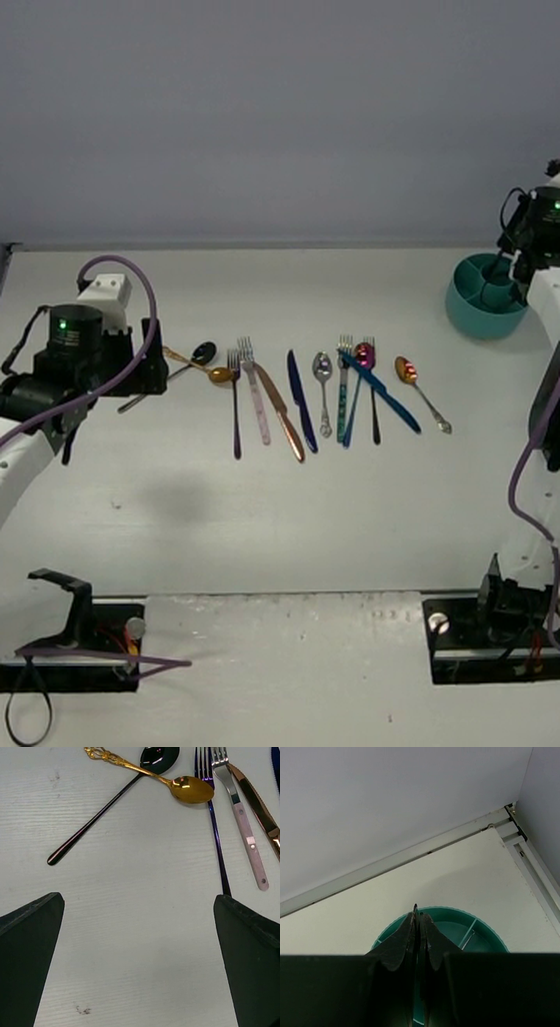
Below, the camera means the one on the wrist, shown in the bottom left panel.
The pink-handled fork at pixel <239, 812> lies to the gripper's right.
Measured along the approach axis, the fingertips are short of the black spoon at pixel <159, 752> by 23.3 centimeters.
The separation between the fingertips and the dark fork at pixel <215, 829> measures 23.2 centimeters.
